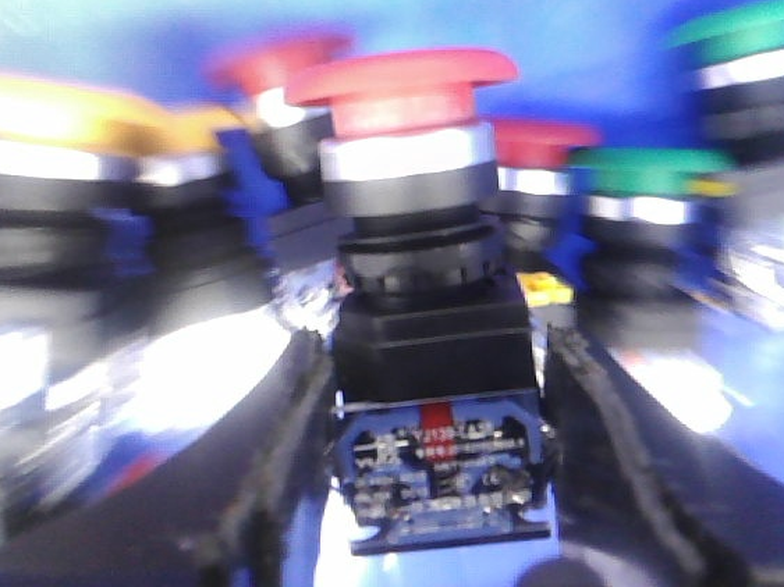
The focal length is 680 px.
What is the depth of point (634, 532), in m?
0.07
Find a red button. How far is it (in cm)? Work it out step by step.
Pixel: (398, 92)
Edge pixels: (302, 104), (516, 77)
Size in the image = sqrt((516 - 302)^2 + (104 - 77)^2) = 216 px
Real size ≈ 3.4 cm
Distance from the camera = focal length * real size / size in the image = 680 * 3.4 / 216 = 10.7 cm
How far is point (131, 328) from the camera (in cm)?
15.3
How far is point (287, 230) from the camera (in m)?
0.16
